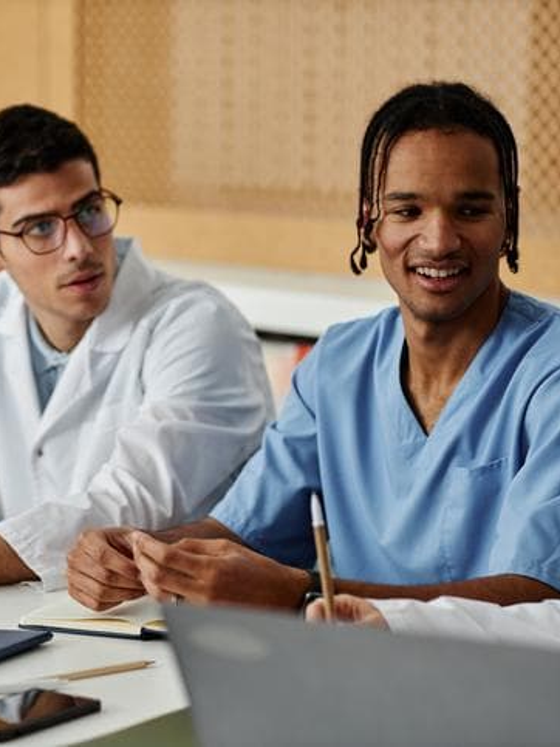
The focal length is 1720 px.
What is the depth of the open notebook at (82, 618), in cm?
201.0
